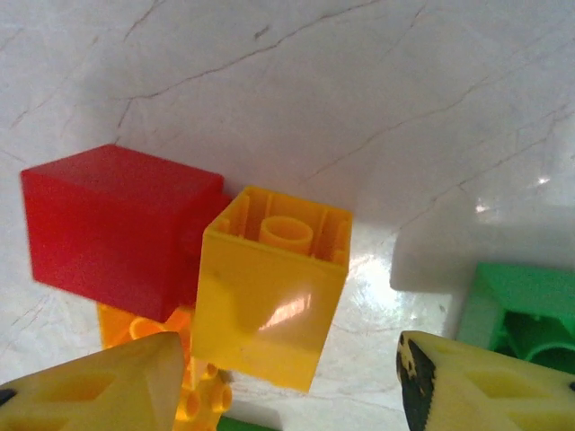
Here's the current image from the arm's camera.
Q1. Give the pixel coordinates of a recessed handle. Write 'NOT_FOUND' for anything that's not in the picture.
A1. NOT_FOUND

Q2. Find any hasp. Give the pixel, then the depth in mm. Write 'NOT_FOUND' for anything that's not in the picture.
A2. NOT_FOUND

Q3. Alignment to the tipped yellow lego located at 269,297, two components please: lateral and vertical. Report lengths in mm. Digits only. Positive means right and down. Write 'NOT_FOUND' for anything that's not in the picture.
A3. [-5, -19]

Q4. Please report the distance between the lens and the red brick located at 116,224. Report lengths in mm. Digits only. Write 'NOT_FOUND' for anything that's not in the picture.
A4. 81

